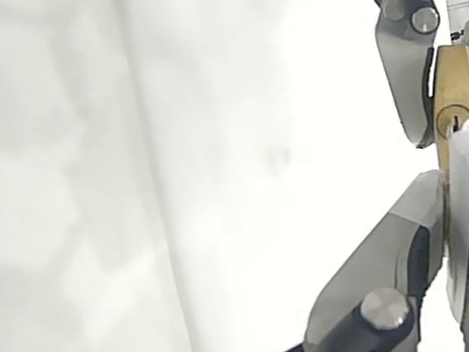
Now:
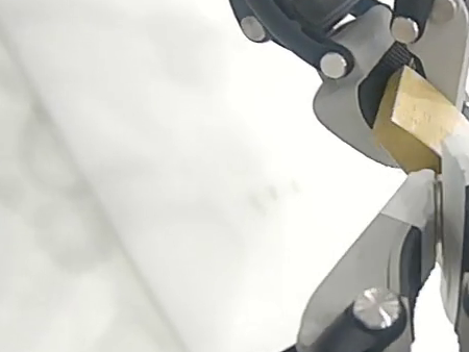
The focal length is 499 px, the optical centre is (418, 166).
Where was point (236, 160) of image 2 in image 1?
[262, 105]
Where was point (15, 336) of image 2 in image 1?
[29, 209]
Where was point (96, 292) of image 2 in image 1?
[115, 189]
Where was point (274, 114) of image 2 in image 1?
[302, 73]
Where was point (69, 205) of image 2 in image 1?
[112, 92]
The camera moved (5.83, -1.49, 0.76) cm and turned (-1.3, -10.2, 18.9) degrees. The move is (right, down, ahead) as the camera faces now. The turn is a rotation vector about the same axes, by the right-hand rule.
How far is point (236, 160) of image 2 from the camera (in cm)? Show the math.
Match in image 1: (262, 105)
Lens distortion: small
Without the rotation = (262, 105) rotated by (1.3, 10.2, -18.9) degrees = (341, 134)
Disparity in x = 341 - 236 = 105 px
Pixels from centre = 341 - 418 = -77 px
Depth = (focal length * move right - pixels from centre * move ahead) / disparity = (499 * 5.83 - (-77) * 0.76) / 105 = (2909.17 - (-58.52)) / 105 = 2967.69 / 105 = 28.3 cm
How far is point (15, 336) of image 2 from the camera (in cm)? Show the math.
Match in image 1: (29, 209)
Lens distortion: too large to triangulate
Estimated depth: about 17.0 cm
